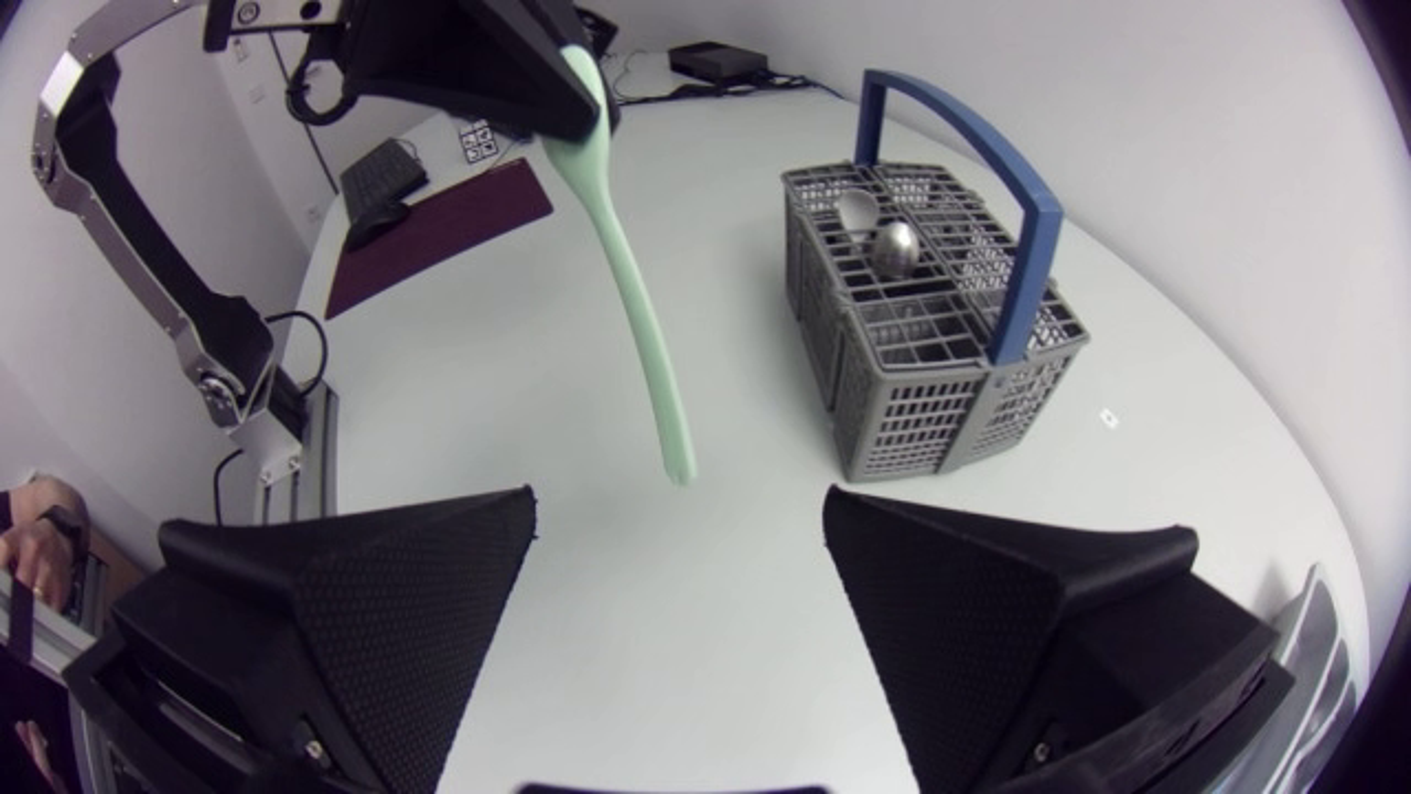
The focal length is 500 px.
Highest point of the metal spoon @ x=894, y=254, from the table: 14.8 cm
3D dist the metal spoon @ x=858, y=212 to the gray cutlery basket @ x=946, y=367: 12.8 cm
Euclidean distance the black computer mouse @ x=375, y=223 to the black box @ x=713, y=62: 70.4 cm
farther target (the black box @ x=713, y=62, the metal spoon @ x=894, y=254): the black box
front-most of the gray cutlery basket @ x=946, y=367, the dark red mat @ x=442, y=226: the gray cutlery basket
